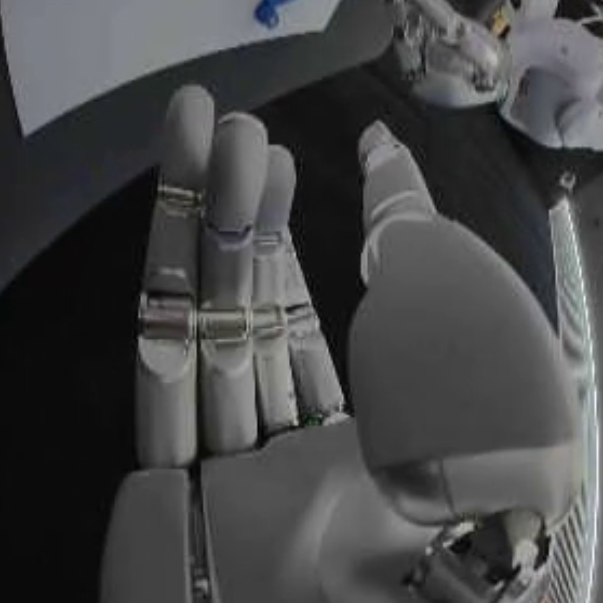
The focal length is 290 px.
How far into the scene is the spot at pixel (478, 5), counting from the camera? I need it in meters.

Close to 0.879 meters.

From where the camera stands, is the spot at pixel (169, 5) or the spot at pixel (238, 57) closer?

The spot at pixel (169, 5) sits closer.

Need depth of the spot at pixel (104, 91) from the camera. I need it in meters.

The depth is 0.173 meters.

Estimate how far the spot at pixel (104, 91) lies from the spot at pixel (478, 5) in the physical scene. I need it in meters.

Looks like 1.529 meters.

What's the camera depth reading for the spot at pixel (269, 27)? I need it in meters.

Its depth is about 0.233 meters.

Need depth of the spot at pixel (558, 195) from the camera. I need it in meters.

Depth: 2.231 meters.

